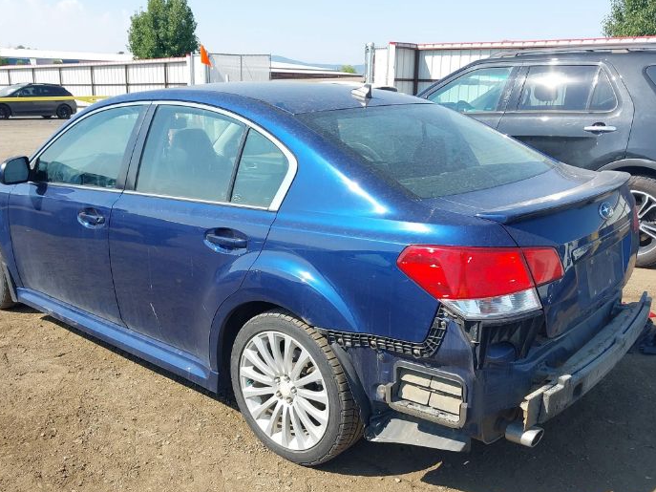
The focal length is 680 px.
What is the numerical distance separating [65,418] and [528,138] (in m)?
4.94

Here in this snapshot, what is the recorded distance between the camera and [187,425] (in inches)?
141

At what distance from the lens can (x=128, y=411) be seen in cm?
375

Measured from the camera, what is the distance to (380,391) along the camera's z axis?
108 inches

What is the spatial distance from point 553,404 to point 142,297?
219 centimetres

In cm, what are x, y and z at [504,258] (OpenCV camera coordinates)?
(66, 5, 253)

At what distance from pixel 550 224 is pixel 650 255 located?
400 cm

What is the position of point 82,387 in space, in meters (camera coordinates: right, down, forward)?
(-1.46, 0.84, 4.02)

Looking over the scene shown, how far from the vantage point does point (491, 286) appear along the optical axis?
8.25 feet

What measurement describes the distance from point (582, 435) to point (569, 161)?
12.1 ft

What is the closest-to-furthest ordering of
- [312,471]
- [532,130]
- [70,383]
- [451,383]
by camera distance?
[451,383], [312,471], [70,383], [532,130]

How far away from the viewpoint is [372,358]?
2.74 meters

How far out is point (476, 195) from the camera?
9.53ft

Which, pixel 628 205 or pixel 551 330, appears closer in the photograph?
pixel 551 330

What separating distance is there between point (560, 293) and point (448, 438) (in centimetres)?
73

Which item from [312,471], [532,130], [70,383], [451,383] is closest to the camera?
[451,383]

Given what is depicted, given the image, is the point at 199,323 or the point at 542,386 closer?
the point at 542,386

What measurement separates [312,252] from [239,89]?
1284 millimetres

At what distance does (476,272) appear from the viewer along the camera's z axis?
2507 millimetres

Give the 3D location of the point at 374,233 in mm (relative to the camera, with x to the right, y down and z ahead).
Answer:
(185, -49, 2692)

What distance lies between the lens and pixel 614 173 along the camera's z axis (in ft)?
12.0

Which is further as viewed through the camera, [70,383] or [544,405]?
[70,383]

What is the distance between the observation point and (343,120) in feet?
10.9
